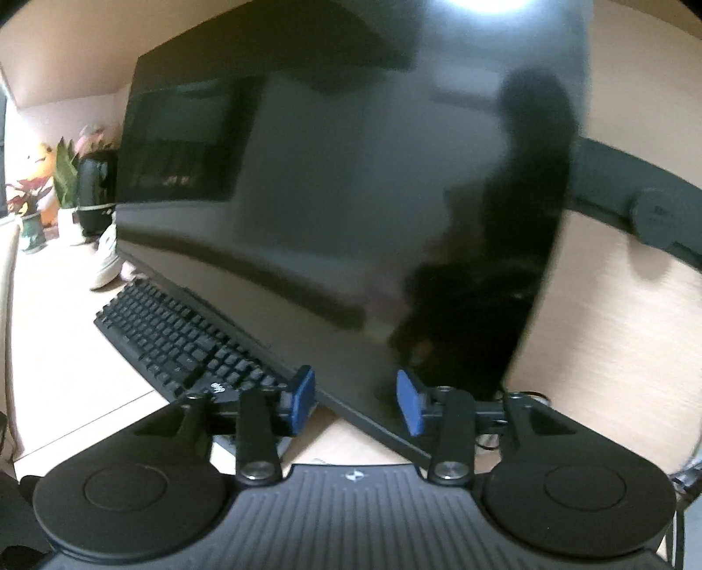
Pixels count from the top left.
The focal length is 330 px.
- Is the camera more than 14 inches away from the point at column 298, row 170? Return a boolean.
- false
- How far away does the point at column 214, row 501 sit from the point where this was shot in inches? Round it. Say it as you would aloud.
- two inches
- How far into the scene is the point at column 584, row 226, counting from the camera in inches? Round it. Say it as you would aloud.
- twelve inches
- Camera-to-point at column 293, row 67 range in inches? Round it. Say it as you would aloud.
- ten inches
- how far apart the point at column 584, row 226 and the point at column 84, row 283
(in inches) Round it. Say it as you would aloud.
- forty inches
